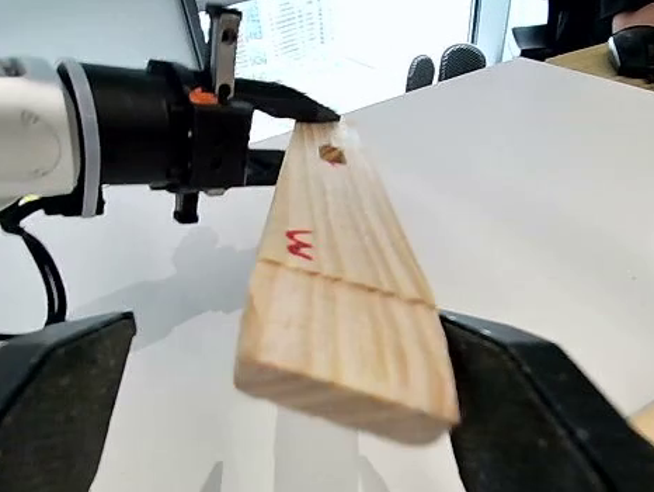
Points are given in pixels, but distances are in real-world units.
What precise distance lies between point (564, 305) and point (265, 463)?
191mm

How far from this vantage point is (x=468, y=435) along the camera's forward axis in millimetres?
82

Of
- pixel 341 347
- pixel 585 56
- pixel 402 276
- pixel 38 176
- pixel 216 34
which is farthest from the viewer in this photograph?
pixel 585 56

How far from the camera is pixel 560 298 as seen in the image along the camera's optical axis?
266 mm

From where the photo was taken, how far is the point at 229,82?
0.194m

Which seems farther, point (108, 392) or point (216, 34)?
point (216, 34)

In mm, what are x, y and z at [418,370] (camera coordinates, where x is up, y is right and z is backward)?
(-23, 17, -79)

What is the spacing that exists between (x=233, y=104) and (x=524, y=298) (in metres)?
0.199

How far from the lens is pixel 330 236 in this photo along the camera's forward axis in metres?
0.123

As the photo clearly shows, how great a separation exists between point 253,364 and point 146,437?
177 millimetres

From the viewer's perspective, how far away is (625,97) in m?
0.479

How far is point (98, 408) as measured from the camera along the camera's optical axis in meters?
0.078

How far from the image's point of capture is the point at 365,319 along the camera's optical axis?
89 millimetres

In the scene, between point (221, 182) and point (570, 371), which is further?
point (221, 182)

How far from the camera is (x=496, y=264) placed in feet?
0.968

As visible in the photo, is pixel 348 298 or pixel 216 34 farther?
pixel 216 34

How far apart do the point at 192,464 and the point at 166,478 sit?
0.014 metres

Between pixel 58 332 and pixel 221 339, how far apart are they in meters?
0.197

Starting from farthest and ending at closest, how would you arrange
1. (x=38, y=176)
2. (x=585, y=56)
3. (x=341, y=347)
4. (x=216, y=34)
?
(x=585, y=56) > (x=216, y=34) > (x=38, y=176) > (x=341, y=347)

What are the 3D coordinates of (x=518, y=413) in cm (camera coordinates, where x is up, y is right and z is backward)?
(-2.6, 2.9, -6.6)

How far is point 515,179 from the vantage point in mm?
376

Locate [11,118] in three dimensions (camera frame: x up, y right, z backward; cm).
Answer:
(4.2, -10.4, -13.6)
